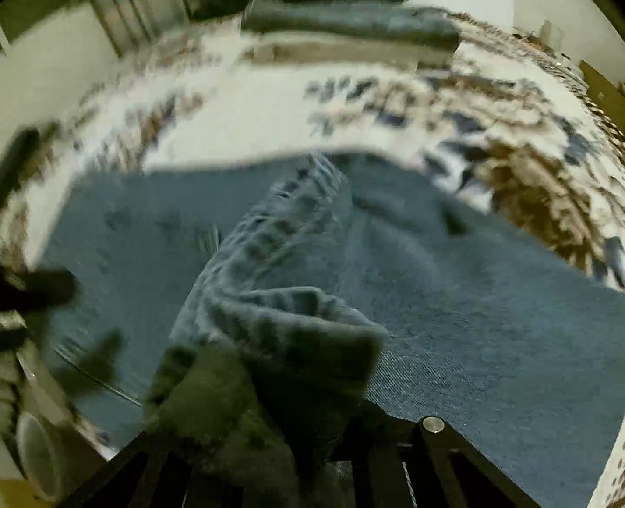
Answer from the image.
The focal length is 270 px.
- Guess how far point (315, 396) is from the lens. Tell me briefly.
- It's roughly 0.070 m from the lens.
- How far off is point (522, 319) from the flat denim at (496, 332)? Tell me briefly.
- 0.036 m
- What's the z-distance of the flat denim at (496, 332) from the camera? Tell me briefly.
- It's about 0.178 m away.
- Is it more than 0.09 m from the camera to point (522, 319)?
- yes
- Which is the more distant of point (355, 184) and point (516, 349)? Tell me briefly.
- Point (355, 184) sits farther back.
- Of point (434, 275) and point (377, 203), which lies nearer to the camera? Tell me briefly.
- Point (434, 275) is nearer the lens.
